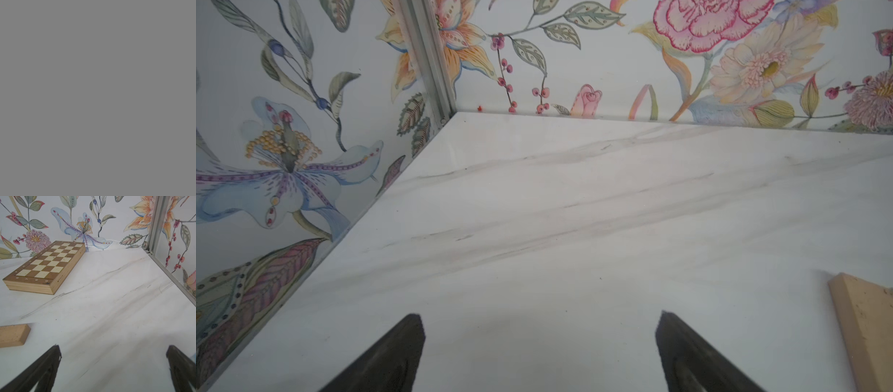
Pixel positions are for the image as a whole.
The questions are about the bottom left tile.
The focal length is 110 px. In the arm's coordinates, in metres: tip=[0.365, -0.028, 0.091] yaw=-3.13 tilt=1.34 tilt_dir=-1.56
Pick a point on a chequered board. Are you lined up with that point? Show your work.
Chequered board: pixel (47, 267)
Going straight down, the gripper lands at: (112, 380)
Offset right in the picture: about -0.174 m
Offset up in the picture: about 0.217 m
Picture right, in the arm's axes = (cos(yaw), sin(yaw)) = (cos(-3.13), sin(-3.13)) = (-1.000, -0.012)
Picture up, in the arm's axes = (-sin(yaw), cos(yaw)) = (0.012, -1.000)
Move = offset right * picture right + offset up * picture up = -0.174 * (-1.000, -0.012) + 0.217 * (0.012, -1.000) = (0.177, -0.215) m
Target = tip + move = (0.365, -0.028) + (0.177, -0.215) = (0.542, -0.243) m
Length of the move = sqrt(0.177^2 + (-0.215)^2) = 0.278 m
Lined up (within 0.02 m)? 0.278 >= 0.02, so no
